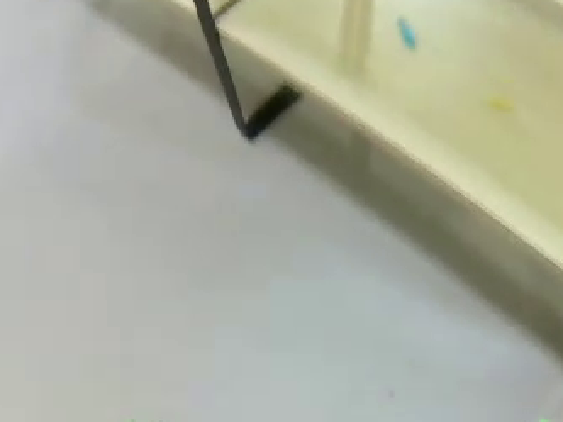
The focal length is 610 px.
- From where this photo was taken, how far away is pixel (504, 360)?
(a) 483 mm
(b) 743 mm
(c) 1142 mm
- (a) 483 mm
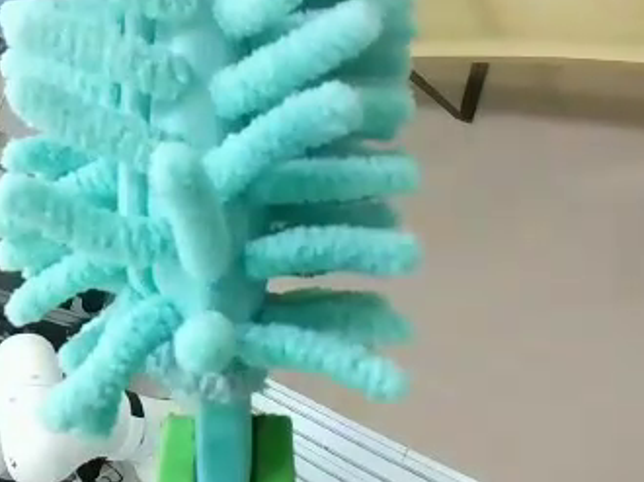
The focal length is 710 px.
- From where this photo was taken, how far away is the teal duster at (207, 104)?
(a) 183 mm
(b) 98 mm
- (b) 98 mm
